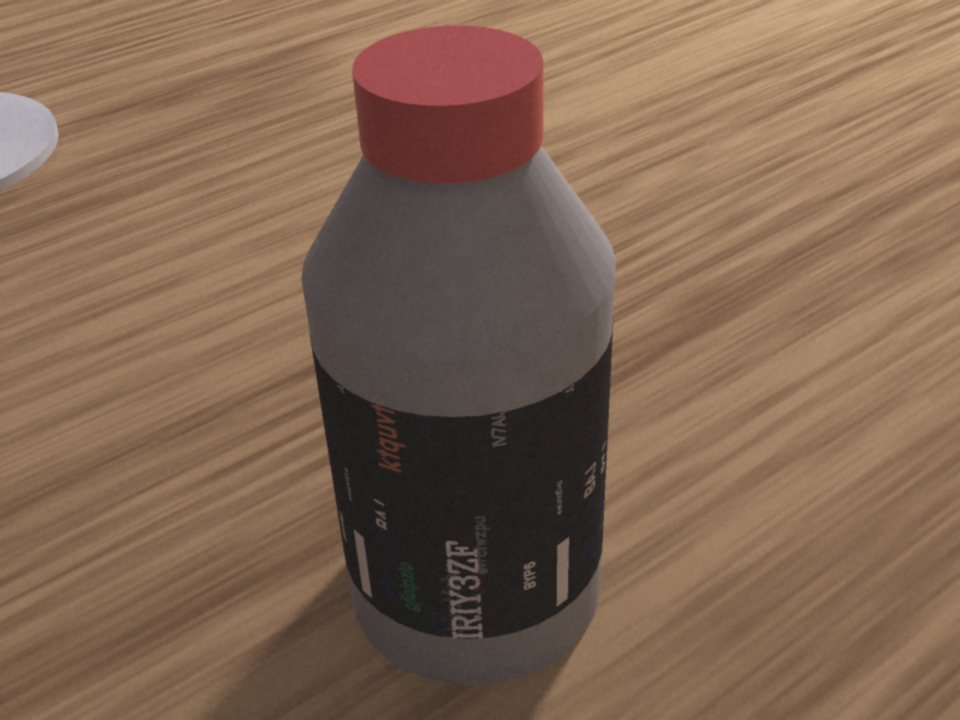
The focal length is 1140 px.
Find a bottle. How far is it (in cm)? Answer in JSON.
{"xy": [463, 363], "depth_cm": 18.2}
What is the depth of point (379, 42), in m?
0.187
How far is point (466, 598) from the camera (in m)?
0.217
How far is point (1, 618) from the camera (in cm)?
25.1
